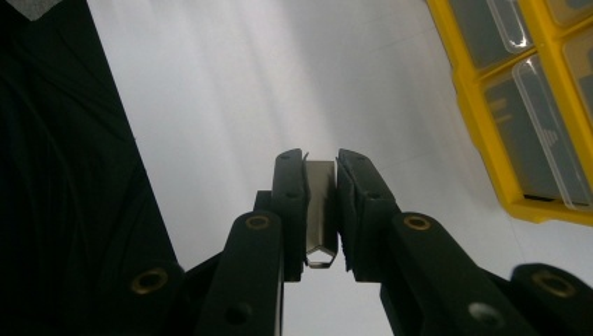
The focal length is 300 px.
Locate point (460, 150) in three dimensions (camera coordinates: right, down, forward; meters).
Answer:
(0.172, -0.019, 0.313)

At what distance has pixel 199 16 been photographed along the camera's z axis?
0.329 meters

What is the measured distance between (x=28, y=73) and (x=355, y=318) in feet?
1.703

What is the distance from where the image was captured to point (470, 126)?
0.303 metres

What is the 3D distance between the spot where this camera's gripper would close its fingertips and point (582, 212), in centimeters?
21.6

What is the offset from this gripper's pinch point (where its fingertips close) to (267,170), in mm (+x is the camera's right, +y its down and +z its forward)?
(-38, -7, 214)

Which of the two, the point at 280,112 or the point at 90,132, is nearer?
the point at 280,112

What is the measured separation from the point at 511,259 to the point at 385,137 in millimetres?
180

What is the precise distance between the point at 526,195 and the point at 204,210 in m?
0.316

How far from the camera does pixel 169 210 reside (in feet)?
1.089

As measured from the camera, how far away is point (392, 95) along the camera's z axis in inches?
12.51

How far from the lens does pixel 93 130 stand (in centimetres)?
41.3

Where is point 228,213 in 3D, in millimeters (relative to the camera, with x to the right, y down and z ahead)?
(-72, 48, 329)

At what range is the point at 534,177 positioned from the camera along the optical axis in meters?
0.256

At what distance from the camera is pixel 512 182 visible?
0.284m

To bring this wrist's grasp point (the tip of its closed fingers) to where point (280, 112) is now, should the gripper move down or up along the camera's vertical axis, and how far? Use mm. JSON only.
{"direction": "up", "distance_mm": 68}

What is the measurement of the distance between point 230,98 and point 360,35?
0.504ft

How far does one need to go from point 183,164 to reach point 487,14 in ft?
1.036

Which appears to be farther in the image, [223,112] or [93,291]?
[93,291]

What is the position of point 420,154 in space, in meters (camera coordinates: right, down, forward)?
(0.131, -0.015, 0.316)

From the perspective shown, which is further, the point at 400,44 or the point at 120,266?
the point at 120,266

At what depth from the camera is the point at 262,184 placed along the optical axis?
1.072 feet

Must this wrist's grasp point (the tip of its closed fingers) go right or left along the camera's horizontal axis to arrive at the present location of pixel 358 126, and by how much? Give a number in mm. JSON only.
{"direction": "right", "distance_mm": 58}

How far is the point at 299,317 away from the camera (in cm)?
32.4

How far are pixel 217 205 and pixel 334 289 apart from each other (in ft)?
0.507
